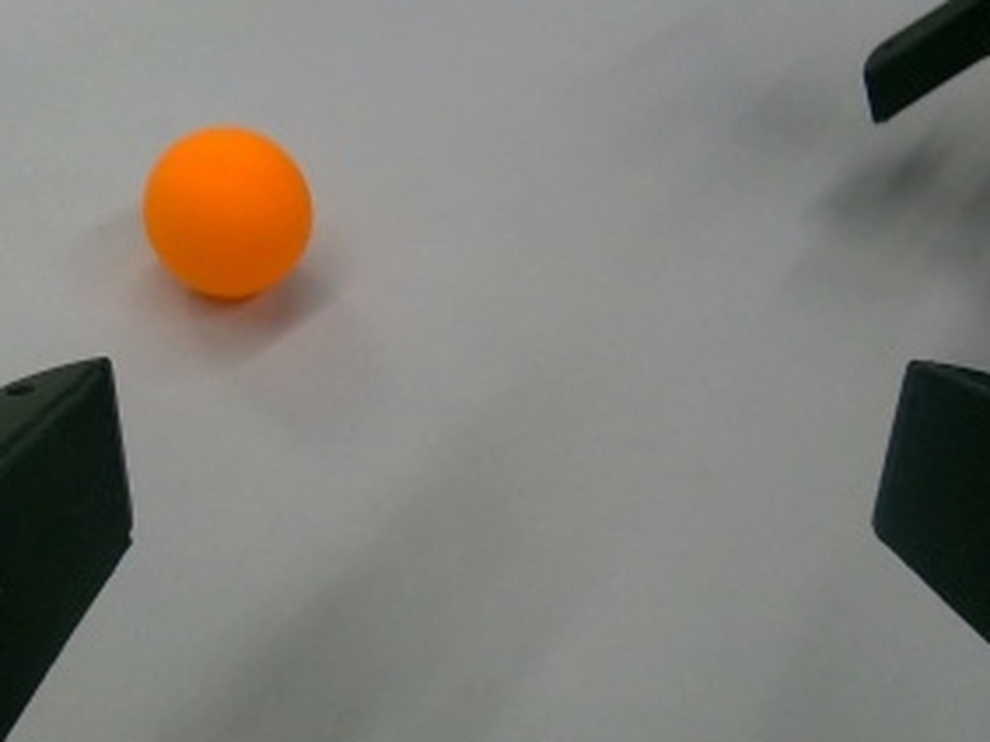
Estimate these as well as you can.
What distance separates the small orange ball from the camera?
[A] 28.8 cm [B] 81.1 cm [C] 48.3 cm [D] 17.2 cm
[D]

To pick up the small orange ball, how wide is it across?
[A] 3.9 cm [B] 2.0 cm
[A]

